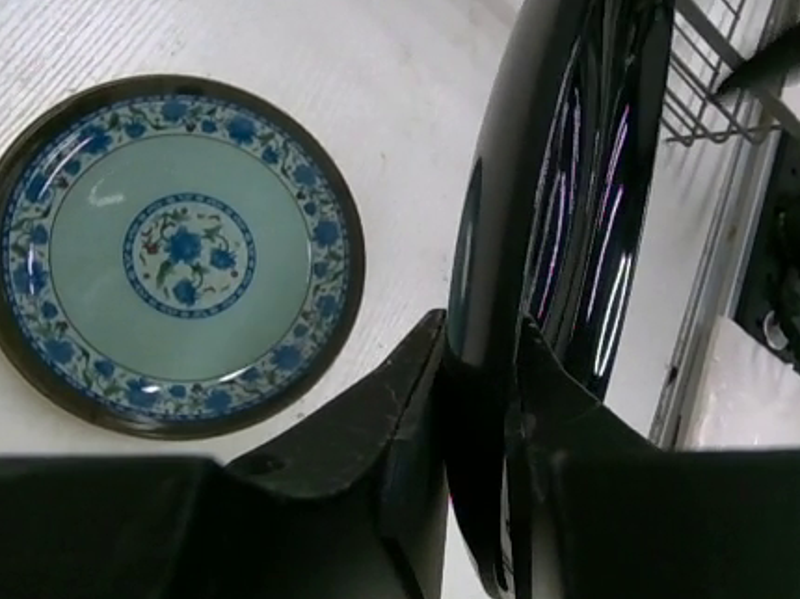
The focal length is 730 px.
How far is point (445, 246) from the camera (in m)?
0.39
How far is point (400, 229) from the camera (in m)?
0.38
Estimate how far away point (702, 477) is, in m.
0.03
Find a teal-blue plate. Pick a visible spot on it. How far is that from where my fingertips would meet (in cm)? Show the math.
Where the fingertips would meet: pixel (475, 326), depth: about 14.9 cm
Teal-blue plate: pixel (170, 255), depth: about 30.2 cm
Ahead = object depth - fingertip depth = 30.2 - 14.9 = 15.3 cm
Right of the fingertips: about -13.3 cm
Down from the fingertips: about -1.3 cm
Straight-line distance = sqrt(ahead^2 + right^2 + down^2) = sqrt(15.3^2 + (-13.3)^2 + (-1.3)^2) = 20.3 cm
